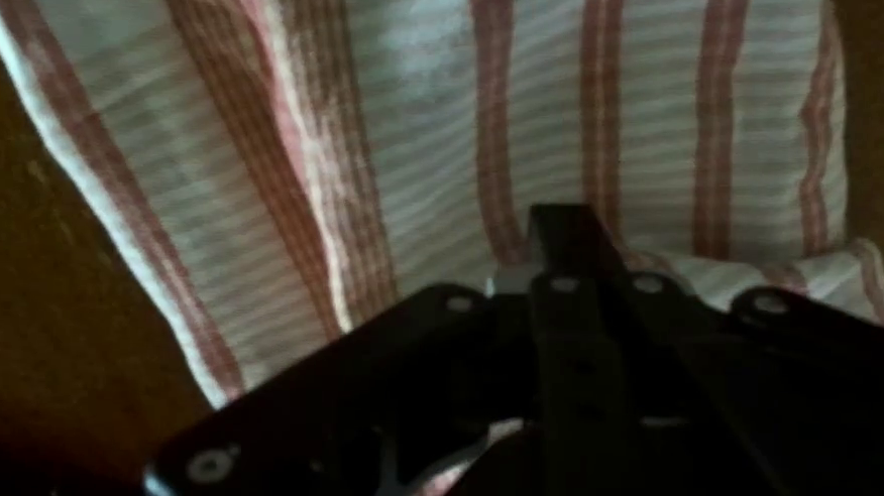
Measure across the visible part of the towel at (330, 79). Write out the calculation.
Physical span ≈ 20.4 cm
Endpoints: (26, 111), (836, 28)
Span in the image = √((836 - 26)² + (111 - 28)²) = 814 px
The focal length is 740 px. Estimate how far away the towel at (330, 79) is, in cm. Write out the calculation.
Depth = focal length × physical span / span in the image = 740 × 20.4 / 814 = 18.5 cm
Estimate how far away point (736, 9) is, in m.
0.17
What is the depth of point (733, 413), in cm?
8.8
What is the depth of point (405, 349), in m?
0.11
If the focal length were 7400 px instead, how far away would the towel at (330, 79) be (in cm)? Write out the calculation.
Depth = focal length × physical span / span in the image = 7400 × 20.4 / 814 = 185.5 cm
